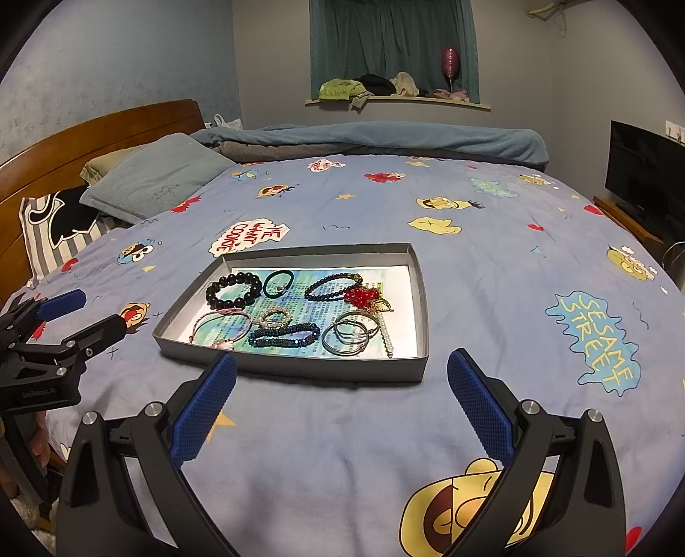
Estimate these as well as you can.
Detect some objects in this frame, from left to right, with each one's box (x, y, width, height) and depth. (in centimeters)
1. blue pillow: [80, 133, 155, 91]; 78.5 cm
2. gray shallow box: [153, 243, 276, 140]; 27.4 cm
3. pink bracelet: [189, 308, 64, 42]; 27.0 cm
4. blue blanket: [191, 121, 357, 44]; 85.7 cm
5. black beaded bracelet: [206, 272, 56, 38]; 32.6 cm
6. black beaded bracelet: [247, 322, 74, 26]; 27.5 cm
7. silver bangle: [258, 306, 35, 23]; 29.4 cm
8. black beaded bracelet: [304, 273, 59, 28]; 31.4 cm
9. silver bangle: [334, 319, 36, 26]; 26.0 cm
10. red beaded ornament: [343, 287, 38, 22]; 30.3 cm

